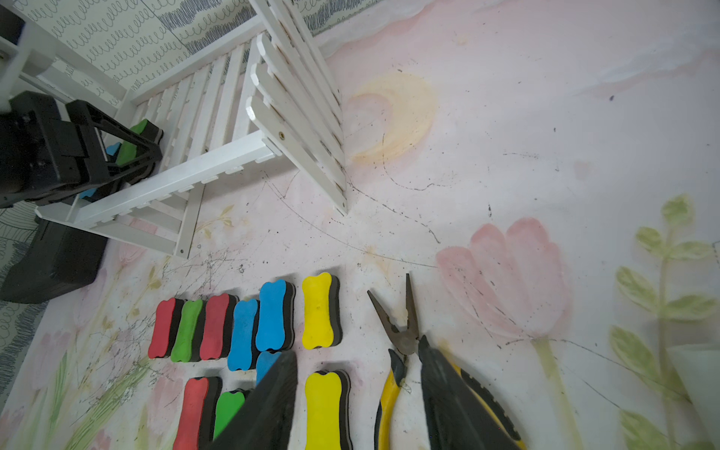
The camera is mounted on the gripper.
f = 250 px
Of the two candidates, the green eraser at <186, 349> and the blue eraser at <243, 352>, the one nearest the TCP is the blue eraser.
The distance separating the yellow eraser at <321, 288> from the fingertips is one hundred eighty-four millimetres.
